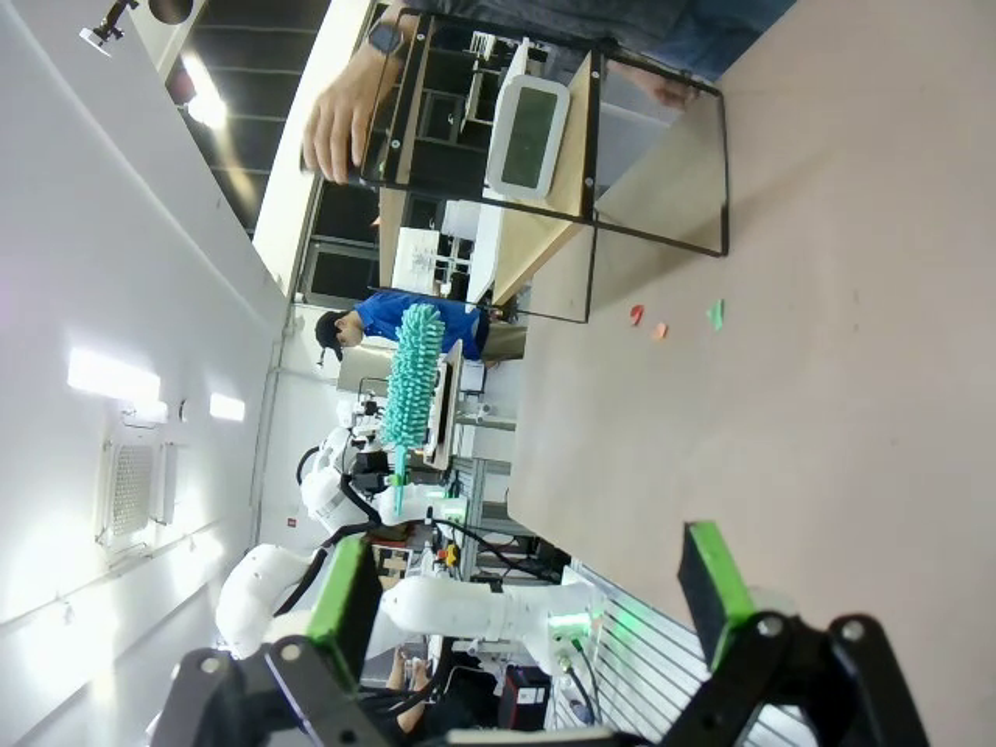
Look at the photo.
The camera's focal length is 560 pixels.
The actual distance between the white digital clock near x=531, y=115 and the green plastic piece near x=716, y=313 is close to 0.289 metres.
